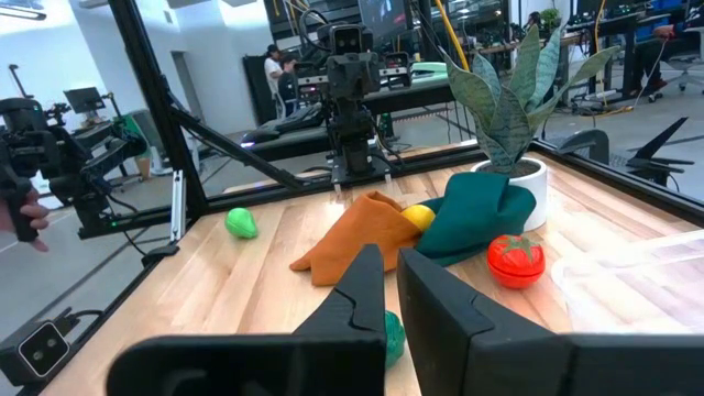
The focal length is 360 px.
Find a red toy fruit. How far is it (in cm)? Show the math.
Position in the image: (514, 254)
Opposite edges: (515, 237), (515, 287)
Size in the image = 287 − 237 = 50 px
Physical size ≈ 5.0 cm
Depth = focal length × physical size ÷ size in the image = 360 × 5.0 ÷ 50 = 36.0 cm
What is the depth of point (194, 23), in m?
4.251
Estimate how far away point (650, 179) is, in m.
0.975
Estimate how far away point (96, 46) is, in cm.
423.6
